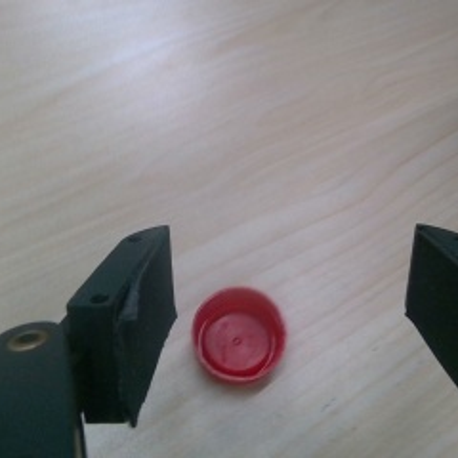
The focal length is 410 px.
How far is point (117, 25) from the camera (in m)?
0.245
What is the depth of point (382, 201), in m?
0.194
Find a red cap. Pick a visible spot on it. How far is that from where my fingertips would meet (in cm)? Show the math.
Where the fingertips would meet: at (289, 252), depth: about 11.2 cm
Red cap: at (239, 329), depth: about 15.0 cm
Forward = object depth - fingertip depth = 15.0 - 11.2 = 3.8 cm
Right of the fingertips: about -1.5 cm
Down from the fingertips: about 3.0 cm
Distance = sqrt(forward^2 + right^2 + down^2) = sqrt(3.8^2 + (-1.5)^2 + 3.0^2) = 5.1 cm
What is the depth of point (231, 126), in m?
0.209
